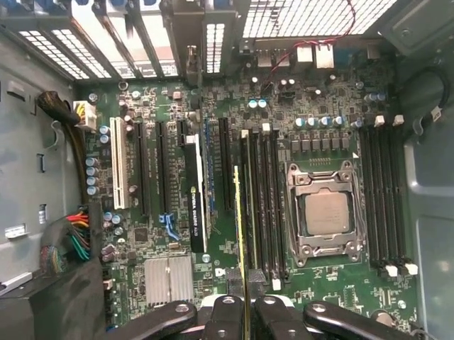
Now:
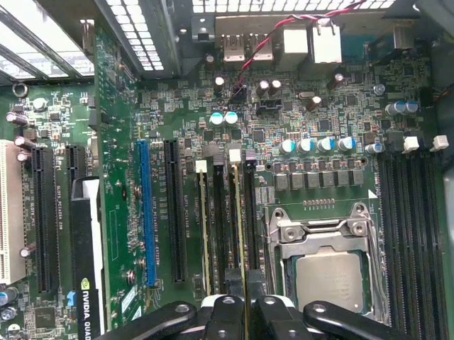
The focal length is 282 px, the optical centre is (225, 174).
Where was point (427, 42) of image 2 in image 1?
[392, 54]
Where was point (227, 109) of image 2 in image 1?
[259, 98]
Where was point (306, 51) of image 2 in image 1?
[311, 60]
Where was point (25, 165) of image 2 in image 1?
[127, 135]
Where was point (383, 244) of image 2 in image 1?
[363, 189]
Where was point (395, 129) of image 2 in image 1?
[371, 112]
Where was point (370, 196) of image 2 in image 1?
[354, 156]
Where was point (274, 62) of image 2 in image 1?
[290, 67]
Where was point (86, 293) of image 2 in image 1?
[193, 194]
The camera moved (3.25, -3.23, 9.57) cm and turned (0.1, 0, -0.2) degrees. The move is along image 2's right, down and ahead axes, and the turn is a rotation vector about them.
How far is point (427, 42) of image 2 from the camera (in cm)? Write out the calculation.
In image 1: (392, 54)
Lens distortion: small
With the camera's turn undone = (392, 54) rotated by (-0.1, 0, 0.2) degrees = (392, 55)
Disparity in x = 392 - 427 = -35 px
Pixels from centre = 392 - 225 = 167 px
Depth = (focal length * move right - pixels from centre * move ahead) / disparity = (282 * 3.25 - 167 * 9.57) / (-35) = (916.5 - 1598.19) / (-35) = -681.69 / (-35) = 19.5 cm
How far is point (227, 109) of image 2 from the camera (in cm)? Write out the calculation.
In image 1: (259, 98)
Lens distortion: small
With the camera's turn undone = (259, 98) rotated by (-0.1, 0, 0.2) degrees = (259, 99)
Disparity in x = 259 - 227 = 32 px
Pixels from centre = 259 - 225 = 34 px
Depth = (focal length * move right - pixels from centre * move ahead) / disparity = (282 * 3.25 - 34 * 9.57) / 32 = (916.5 - 325.38) / 32 = 591.12 / 32 = 18.5 cm
